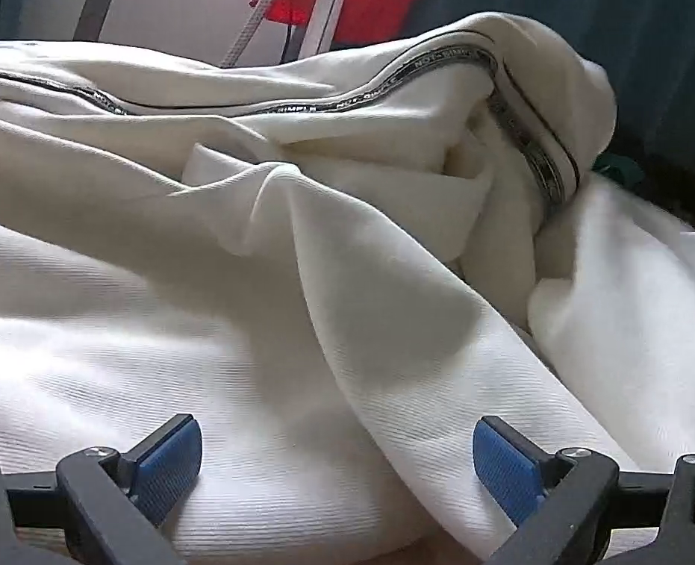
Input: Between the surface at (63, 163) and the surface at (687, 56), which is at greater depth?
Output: The surface at (687, 56).
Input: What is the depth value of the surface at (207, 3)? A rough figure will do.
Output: 1.5 meters.
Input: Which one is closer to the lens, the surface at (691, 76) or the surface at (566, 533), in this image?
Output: The surface at (566, 533).
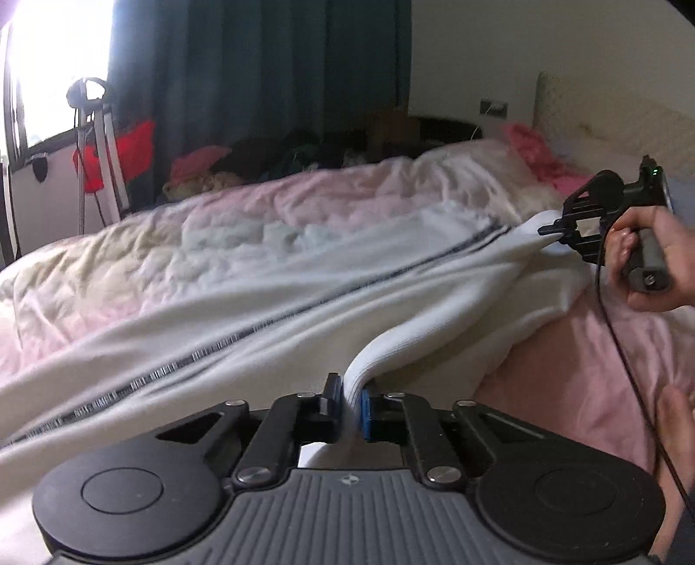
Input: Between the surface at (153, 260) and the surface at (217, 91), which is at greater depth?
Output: The surface at (217, 91).
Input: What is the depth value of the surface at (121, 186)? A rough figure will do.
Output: 0.9 meters.
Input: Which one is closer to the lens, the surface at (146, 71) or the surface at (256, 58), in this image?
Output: The surface at (146, 71).
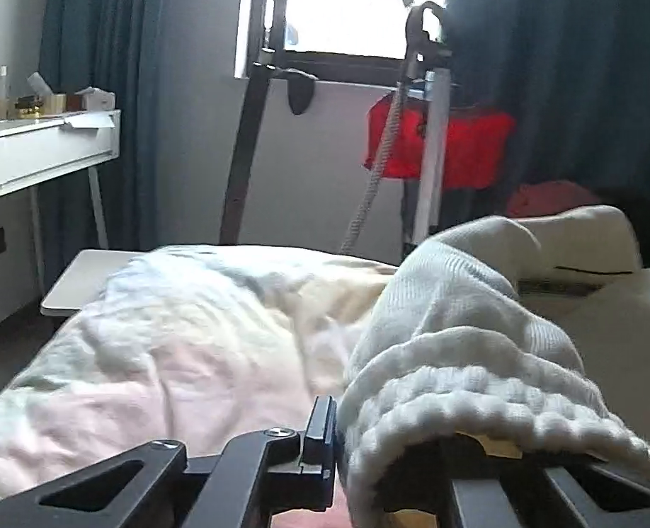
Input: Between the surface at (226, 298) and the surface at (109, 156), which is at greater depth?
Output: The surface at (109, 156).
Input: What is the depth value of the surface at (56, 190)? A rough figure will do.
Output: 1.8 meters.
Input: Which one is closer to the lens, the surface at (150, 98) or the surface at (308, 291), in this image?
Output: The surface at (308, 291).
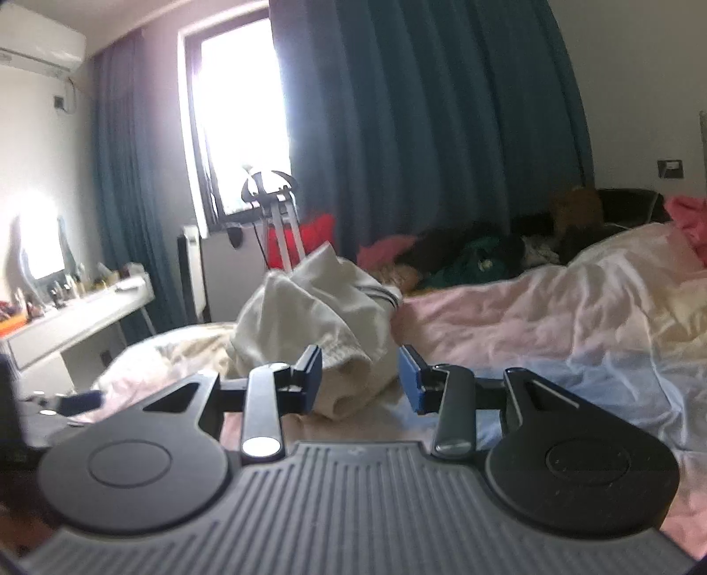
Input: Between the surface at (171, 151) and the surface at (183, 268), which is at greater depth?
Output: The surface at (171, 151).
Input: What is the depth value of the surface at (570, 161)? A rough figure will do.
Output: 1.6 meters.
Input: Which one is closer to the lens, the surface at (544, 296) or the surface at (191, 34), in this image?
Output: The surface at (544, 296).
